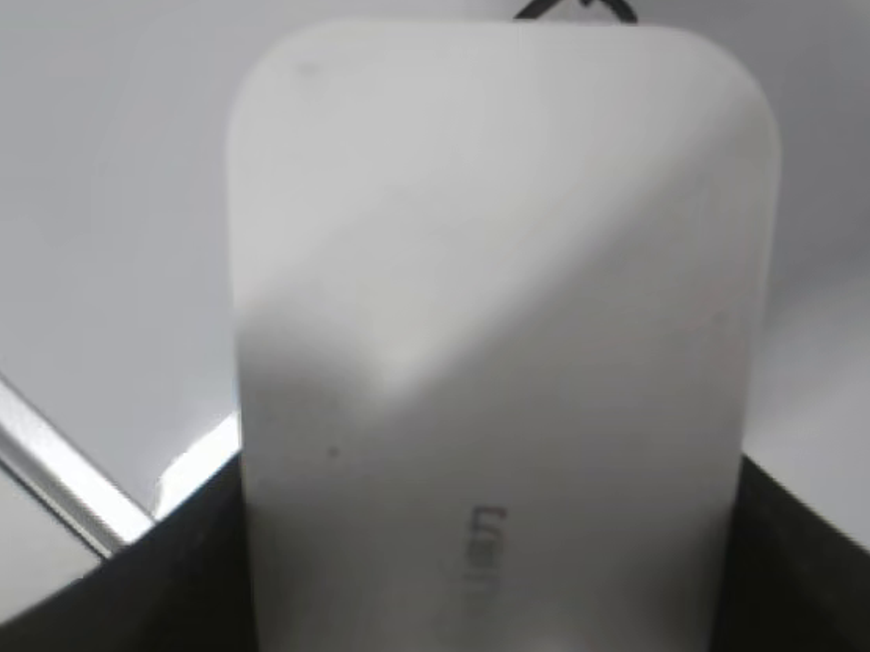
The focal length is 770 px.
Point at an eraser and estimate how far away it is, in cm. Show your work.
Pixel: (500, 354)
Opposite edges: (239, 375), (748, 375)
Size in the image = 748 - 239 = 509 px
Real size ≈ 5.8 cm
Depth = focal length * real size / size in the image = 770 * 5.8 / 509 = 8.8 cm
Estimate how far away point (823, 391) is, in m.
0.211
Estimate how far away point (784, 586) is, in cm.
8.3
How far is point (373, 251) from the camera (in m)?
0.083
